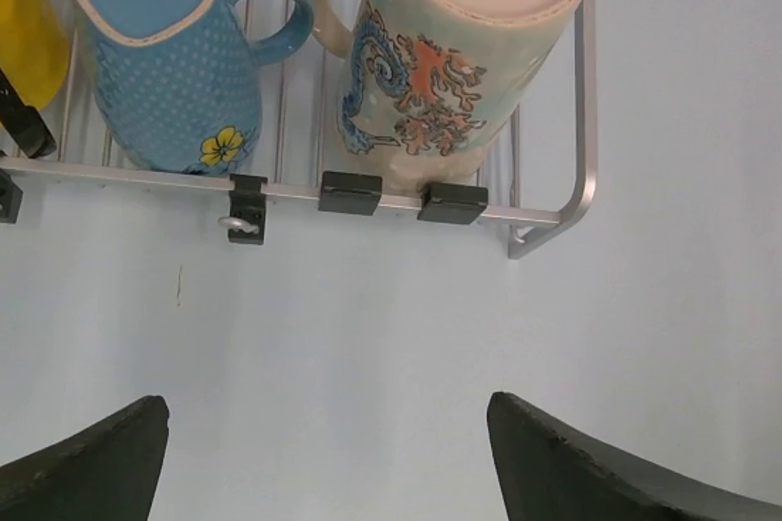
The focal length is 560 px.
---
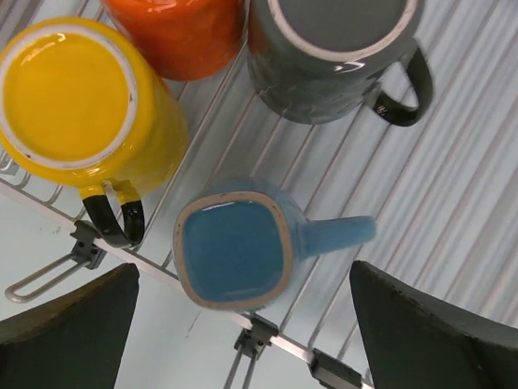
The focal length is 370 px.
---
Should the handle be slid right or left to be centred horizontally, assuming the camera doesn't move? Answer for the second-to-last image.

right

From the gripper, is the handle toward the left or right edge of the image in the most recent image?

right

